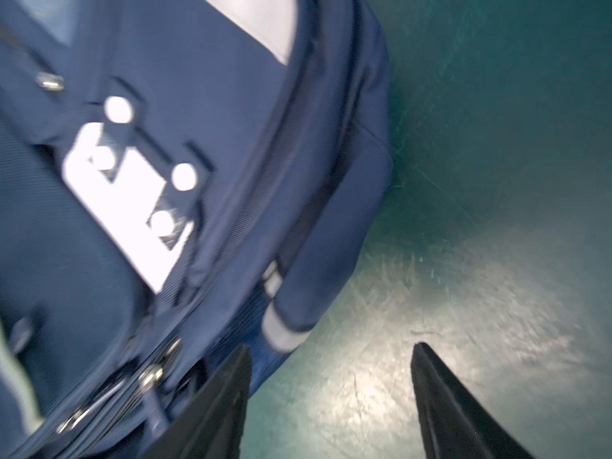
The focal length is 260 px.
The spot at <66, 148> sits 17 centimeters from the camera.
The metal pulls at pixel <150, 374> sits 17 centimeters from the camera.
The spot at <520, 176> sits 11 centimeters from the camera.
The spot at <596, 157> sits 10 centimeters from the camera.
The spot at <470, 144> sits 12 centimeters from the camera.
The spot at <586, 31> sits 10 centimeters from the camera.
